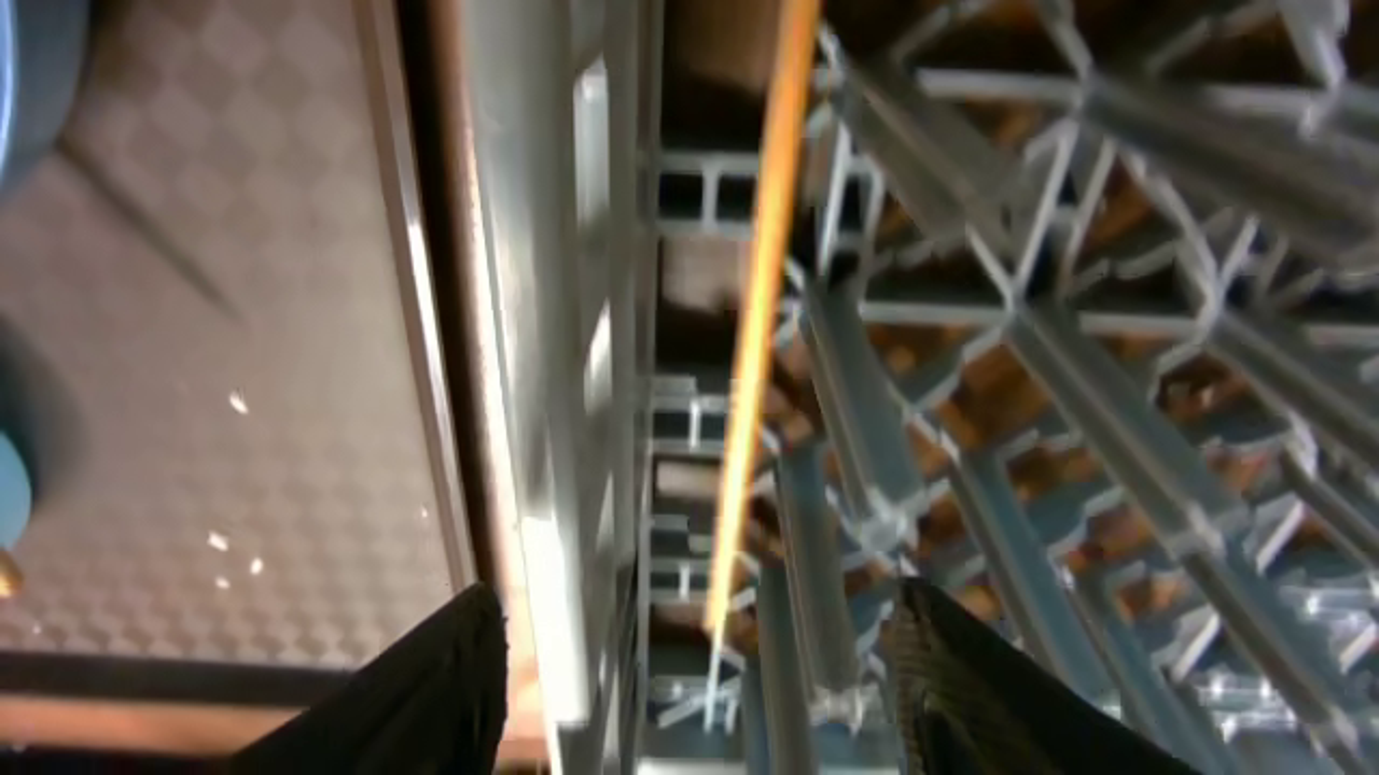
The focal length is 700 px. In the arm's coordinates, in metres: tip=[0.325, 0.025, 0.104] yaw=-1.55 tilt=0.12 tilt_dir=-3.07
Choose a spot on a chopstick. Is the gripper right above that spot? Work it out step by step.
Chopstick: at (755, 367)
Where the gripper would land: (683, 293)
Offset right in the image ≈ 0.019 m
Offset up in the image ≈ -0.012 m
Image right, in the arm's axes = (cos(yaw), sin(yaw)) = (cos(-1.55), sin(-1.55)) = (0.021, -1.000)
Image up, in the arm's axes = (-sin(yaw), cos(yaw)) = (1.000, 0.021)
Move = offset right × image right + offset up × image up = 0.019 × (0.021, -1.000) + (-0.012) × (1.000, 0.021) = (-0.012, -0.019) m
Target = tip + move = (0.325, 0.025) + (-0.012, -0.019) = (0.313, 0.006) m
Distance to move = √((-0.012)² + (-0.019)²) = 0.022 m
Lined up (within 0.02 m)? 0.022 ≥ 0.02, so no
